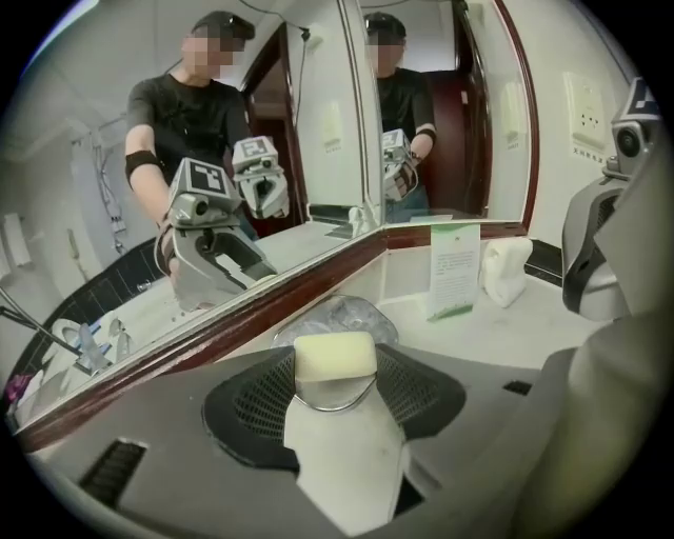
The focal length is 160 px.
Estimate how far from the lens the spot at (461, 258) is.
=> It's roughly 19.8 cm from the lens.
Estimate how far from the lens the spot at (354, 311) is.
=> It's roughly 16.1 cm from the lens.
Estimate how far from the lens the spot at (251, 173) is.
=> It's roughly 26.6 cm from the lens.
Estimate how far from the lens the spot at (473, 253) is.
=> It's roughly 19.5 cm from the lens.
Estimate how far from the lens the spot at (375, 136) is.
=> It's roughly 15.6 cm from the lens.
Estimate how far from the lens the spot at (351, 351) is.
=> It's roughly 9.9 cm from the lens.
